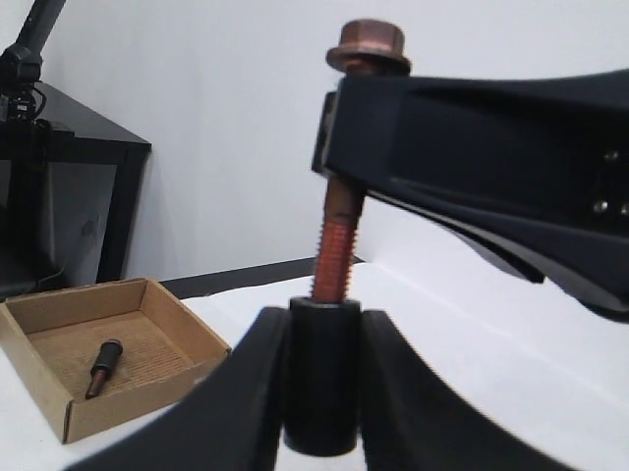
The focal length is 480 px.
How far does the black sleeve located at x=322, y=383 lie from the point of view of this shot in centimetres? No need to be exact. Say it as you would aloud.
Eleven centimetres
Which is the more distant of the copper bolt located at x=339, y=210 and pixel x=112, y=348?
Pixel x=112, y=348
How far from the camera would you say pixel x=164, y=229 is in centimetres? No need to be exact. Say it as you would aloud.
One hundred thirty-nine centimetres
is pixel x=439, y=365 closer than 100 centimetres to the camera
Answer yes or no.
Yes
